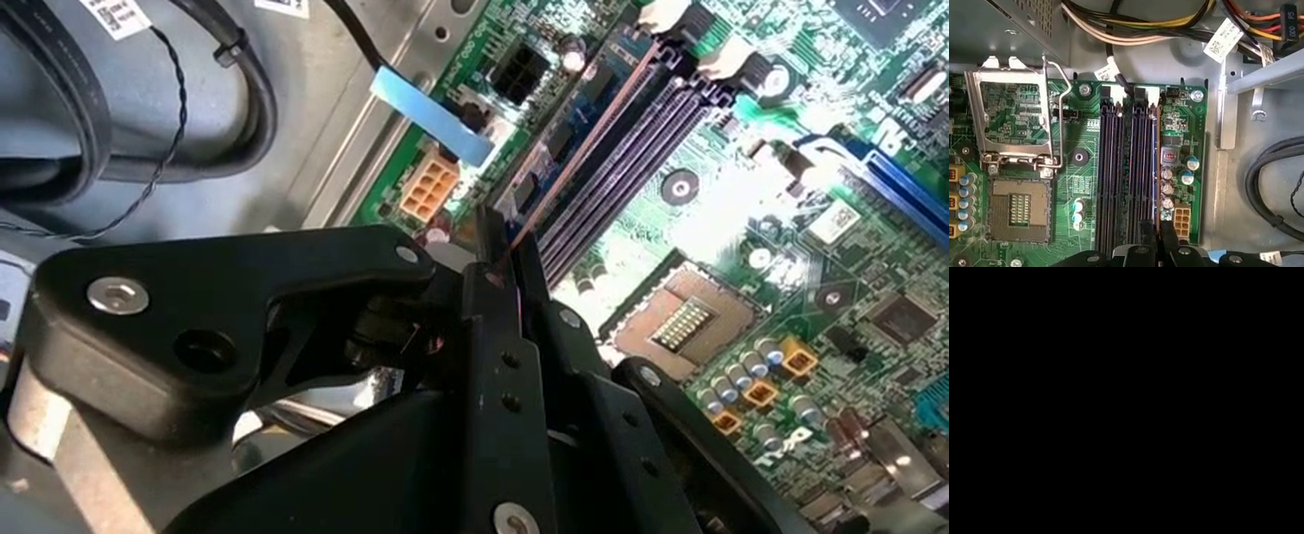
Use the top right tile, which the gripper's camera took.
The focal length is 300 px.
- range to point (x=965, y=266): 8 inches
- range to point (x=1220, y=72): 8 inches
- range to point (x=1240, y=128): 8 inches
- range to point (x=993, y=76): 7 inches
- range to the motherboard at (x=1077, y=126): 8 inches
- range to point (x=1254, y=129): 8 inches
